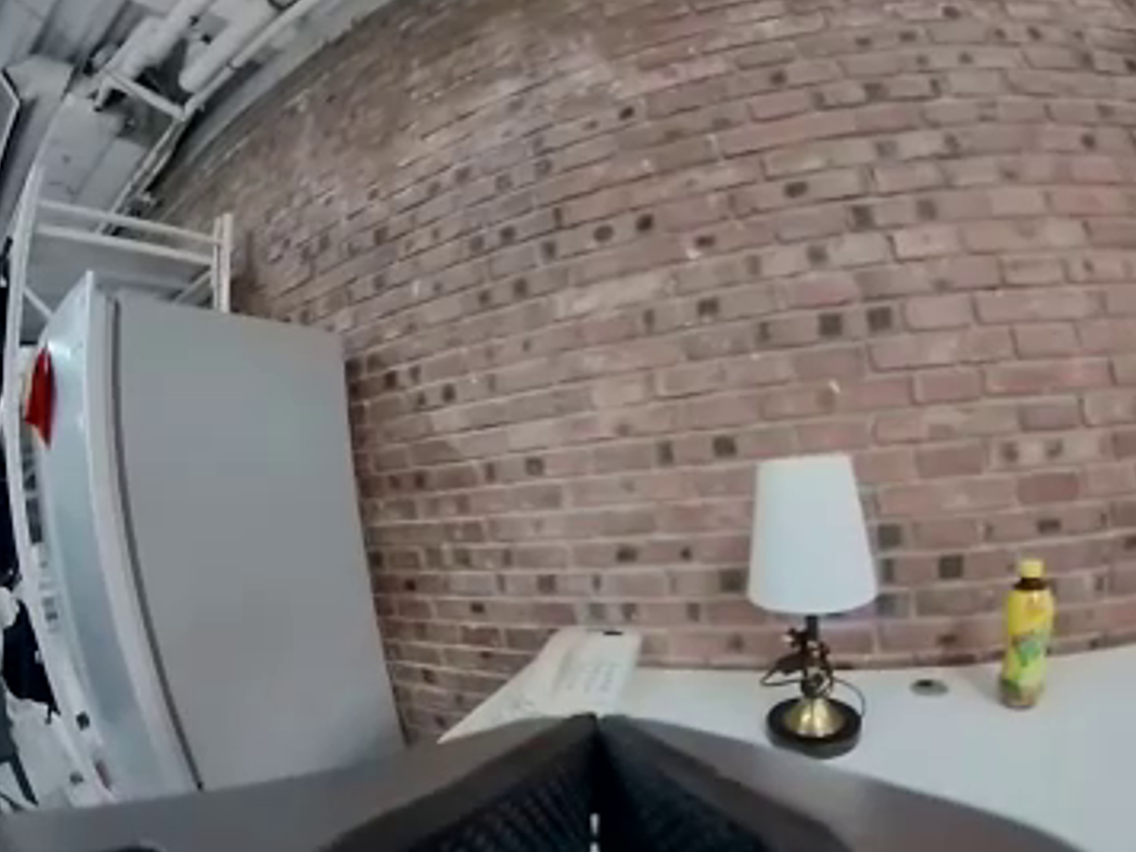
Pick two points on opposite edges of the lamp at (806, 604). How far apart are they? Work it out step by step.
Real span ≈ 13.0 cm
Edges: (754, 604), (866, 604)
Span in the image = 866 − 754 = 112 px
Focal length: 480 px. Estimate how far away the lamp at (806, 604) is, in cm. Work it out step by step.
Distance = focal length × real span / span in the image = 480 × 13.0 / 112 = 55.7 cm
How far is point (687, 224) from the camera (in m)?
0.785
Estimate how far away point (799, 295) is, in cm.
73.7
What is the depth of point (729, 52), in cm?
72.7
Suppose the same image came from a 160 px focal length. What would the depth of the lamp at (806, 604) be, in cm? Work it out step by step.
Distance = focal length × real span / span in the image = 160 × 13.0 / 112 = 18.6 cm
